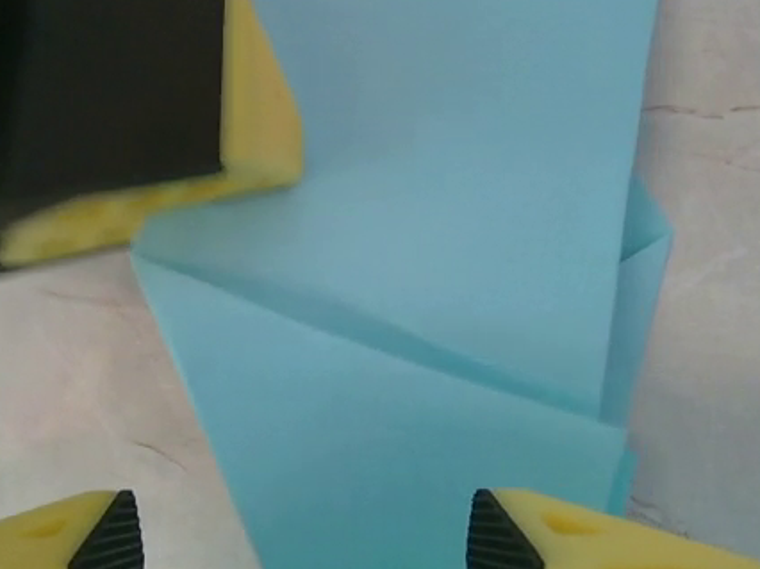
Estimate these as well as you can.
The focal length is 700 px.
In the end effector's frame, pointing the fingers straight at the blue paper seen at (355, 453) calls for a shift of 0.011m right and 0.024m down.
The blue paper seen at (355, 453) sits 0.049m from the gripper's fingertips.
